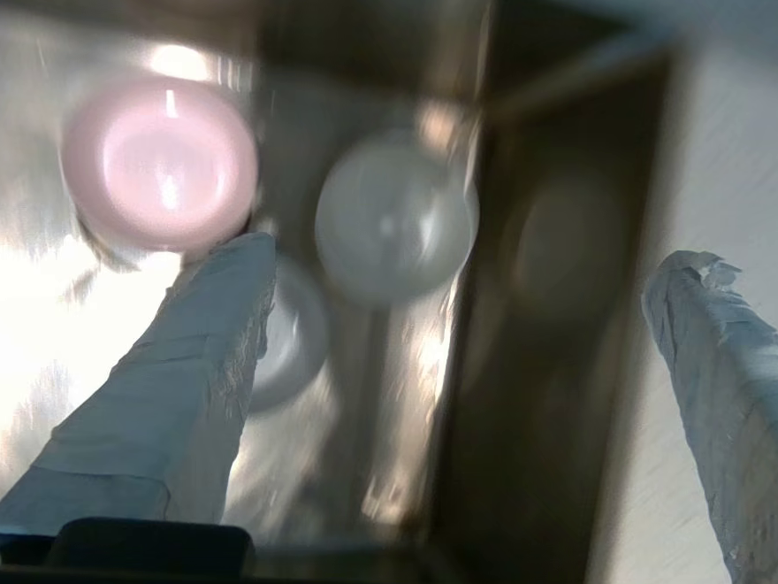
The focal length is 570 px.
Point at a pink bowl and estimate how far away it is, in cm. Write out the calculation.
Pixel: (159, 163)
Edge pixels: (63, 175), (257, 154)
Size in pixels = sqrt((257 - 63)^2 + (175 - 154)^2) = 195 px
True size: about 12.7 cm
Depth = focal length * true size / size in pixels = 570 * 12.7 / 195 = 37.1 cm
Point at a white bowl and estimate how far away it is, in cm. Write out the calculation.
Pixel: (394, 216)
Edge pixels: (355, 145), (429, 293)
Size in pixels = sqrt((429 - 355)^2 + (293 - 145)^2) = 165 px
True size: about 12.5 cm
Depth = focal length * true size / size in pixels = 570 * 12.5 / 165 = 43.2 cm
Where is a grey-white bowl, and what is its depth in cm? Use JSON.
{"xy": [293, 331], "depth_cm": 44.0}
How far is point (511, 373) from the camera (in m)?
0.426
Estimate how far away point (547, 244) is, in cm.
39.5
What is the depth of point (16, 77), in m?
0.372
